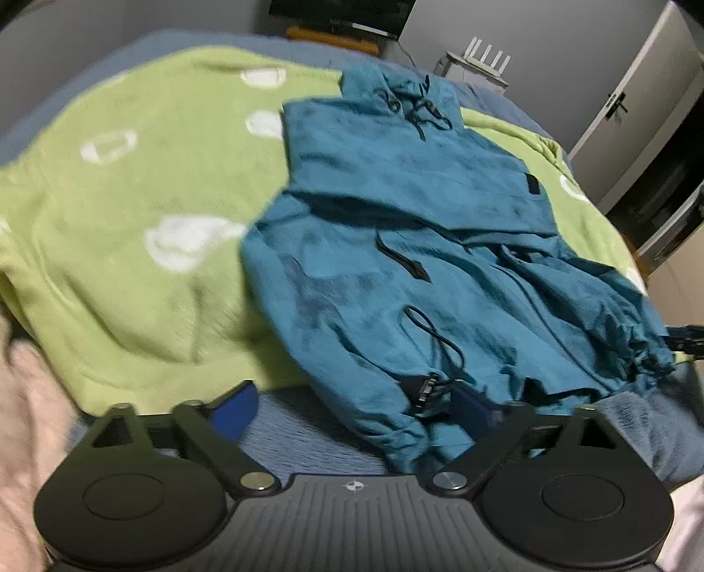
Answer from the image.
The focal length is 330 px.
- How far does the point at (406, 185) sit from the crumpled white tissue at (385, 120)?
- not visible
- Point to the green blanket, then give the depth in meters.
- (131, 175), 0.371 meters
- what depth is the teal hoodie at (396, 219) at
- 0.465 meters
